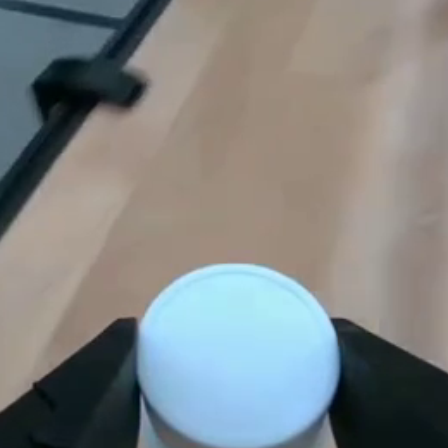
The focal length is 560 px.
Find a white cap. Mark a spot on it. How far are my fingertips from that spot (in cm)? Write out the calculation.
Where the fingertips would meet: at (228, 340), depth ≈ 10.9 cm
White cap: at (238, 355), depth ≈ 9.3 cm
Forward = object depth − fingertip depth = 9.3 − 10.9 = -1.6 cm
Right of the fingertips ≈ 0.0 cm
Down from the fingertips ≈ 0.0 cm
Straight-line distance = √(forward² + right² + down²) = √((-1.6)² + 0.0² + 0.0²) = 1.6 cm
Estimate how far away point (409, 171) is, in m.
0.261
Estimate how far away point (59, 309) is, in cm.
22.4
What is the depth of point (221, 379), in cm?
9.1
